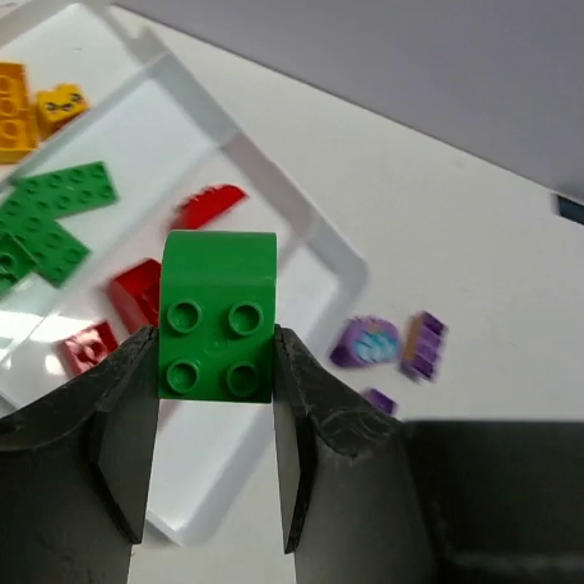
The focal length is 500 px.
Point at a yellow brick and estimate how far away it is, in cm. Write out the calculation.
Location: (61, 105)
Edge pixels: (38, 117), (79, 89)
Size in the image = sqrt((79 - 38)^2 + (117 - 89)^2) = 50 px
Actual size ≈ 3.5 cm
Distance from the camera = focal length * actual size / size in the image = 500 * 3.5 / 50 = 35.0 cm
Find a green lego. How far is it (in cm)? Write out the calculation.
Location: (217, 281)
Edge pixels: (214, 399), (220, 232)
Size in the image = sqrt((220 - 214)^2 + (399 - 232)^2) = 167 px
Actual size ≈ 4.7 cm
Distance from the camera = focal length * actual size / size in the image = 500 * 4.7 / 167 = 14.1 cm
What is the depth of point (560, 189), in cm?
70.7
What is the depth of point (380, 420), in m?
0.080
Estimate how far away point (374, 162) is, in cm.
53.0
